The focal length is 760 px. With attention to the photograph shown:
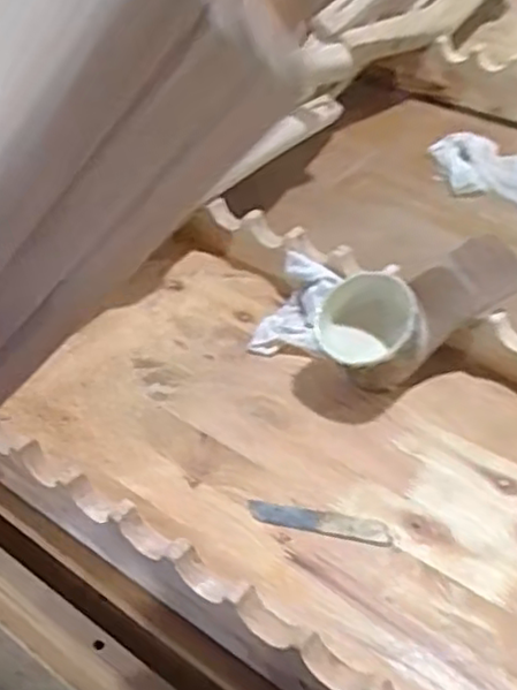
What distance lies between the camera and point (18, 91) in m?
0.269

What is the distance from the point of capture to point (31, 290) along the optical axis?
336 mm

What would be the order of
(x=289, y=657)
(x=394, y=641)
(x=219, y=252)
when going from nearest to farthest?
(x=289, y=657) < (x=394, y=641) < (x=219, y=252)

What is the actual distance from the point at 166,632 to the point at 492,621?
22.0cm

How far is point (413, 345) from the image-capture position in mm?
608

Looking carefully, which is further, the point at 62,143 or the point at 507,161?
the point at 507,161

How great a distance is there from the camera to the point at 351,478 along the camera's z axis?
0.571 metres

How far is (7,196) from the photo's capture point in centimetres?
29.2

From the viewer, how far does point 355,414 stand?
62.7cm

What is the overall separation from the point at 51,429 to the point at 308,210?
0.428 m

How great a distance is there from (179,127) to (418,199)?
0.661 m

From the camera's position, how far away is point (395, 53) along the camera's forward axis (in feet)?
3.448

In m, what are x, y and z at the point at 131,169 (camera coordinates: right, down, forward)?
(-0.048, -0.063, 0.298)

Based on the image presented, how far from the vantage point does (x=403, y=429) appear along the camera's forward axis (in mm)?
609

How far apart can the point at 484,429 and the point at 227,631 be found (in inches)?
10.83

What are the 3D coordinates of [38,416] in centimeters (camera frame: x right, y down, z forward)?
(-18.0, 6.0, 60.7)

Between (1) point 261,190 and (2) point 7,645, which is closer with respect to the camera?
(2) point 7,645

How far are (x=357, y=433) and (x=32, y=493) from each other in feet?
0.847

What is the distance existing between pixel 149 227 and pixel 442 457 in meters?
0.347

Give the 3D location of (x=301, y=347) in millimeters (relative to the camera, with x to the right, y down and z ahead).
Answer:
(36, 6, 680)

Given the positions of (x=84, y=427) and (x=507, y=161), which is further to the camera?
(x=507, y=161)

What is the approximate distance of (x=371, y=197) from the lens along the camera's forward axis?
92.6 centimetres

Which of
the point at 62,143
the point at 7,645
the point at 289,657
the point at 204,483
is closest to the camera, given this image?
the point at 62,143
